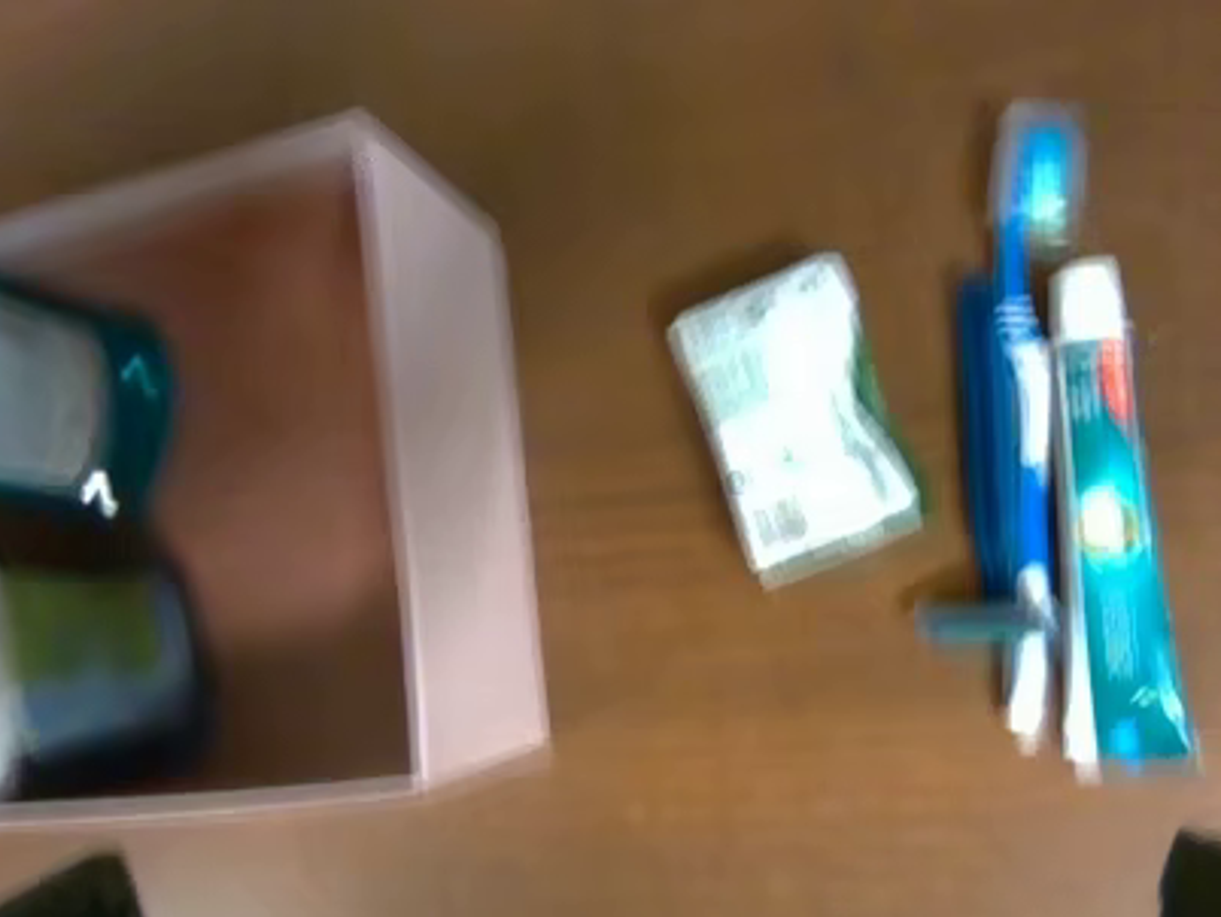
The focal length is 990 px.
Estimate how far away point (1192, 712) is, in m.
0.292
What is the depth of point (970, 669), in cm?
31.2
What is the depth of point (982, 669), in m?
0.311
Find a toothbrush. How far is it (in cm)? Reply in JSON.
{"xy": [1037, 156], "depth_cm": 30.1}
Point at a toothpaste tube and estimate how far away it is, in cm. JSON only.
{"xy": [1125, 718], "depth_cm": 28.7}
